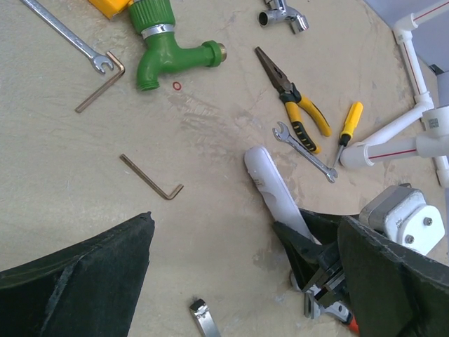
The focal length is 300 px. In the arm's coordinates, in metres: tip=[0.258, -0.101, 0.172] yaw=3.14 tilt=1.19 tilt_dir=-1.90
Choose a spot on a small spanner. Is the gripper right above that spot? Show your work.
Small spanner: at (283, 136)
Spot straight below the gripper: (140, 228)
Gap right in the picture ≈ 0.171 m
Gap up in the picture ≈ 0.124 m
Picture right, in the arm's axes = (cos(yaw), sin(yaw)) = (cos(3.14), sin(3.14)) = (-1.000, 0.002)
Picture up, in the arm's axes = (-sin(yaw), cos(yaw)) = (-0.002, -1.000)
Move = gap right × picture right + gap up × picture up = 0.171 × (-1.000, 0.002) + 0.124 × (-0.002, -1.000) = (-0.171, -0.124) m
Target = tip + move = (0.258, -0.101) + (-0.171, -0.124) = (0.087, -0.225) m
Length of the move = √((-0.171)² + (-0.124)²) = 0.211 m
Lined up (within 0.02 m)? 0.211 ≥ 0.02, so no
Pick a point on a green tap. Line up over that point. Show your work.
Green tap: at (165, 59)
Spot straight below the gripper: (140, 228)
Gap right in the picture ≈ 0.000 m
Gap up in the picture ≈ 0.155 m
Picture right, in the arm's axes = (cos(yaw), sin(yaw)) = (cos(3.14), sin(3.14)) = (-1.000, 0.002)
Picture up, in the arm's axes = (-sin(yaw), cos(yaw)) = (-0.002, -1.000)
Move = gap right × picture right + gap up × picture up = 0.000 × (-1.000, 0.002) + 0.155 × (-0.002, -1.000) = (0.000, -0.155) m
Target = tip + move = (0.258, -0.101) + (0.000, -0.155) = (0.258, -0.256) m
Length of the move = √(0.000² + (-0.155)²) = 0.155 m
Lined up before moving (within 0.02 m)? 0.155 ≥ 0.02, so no
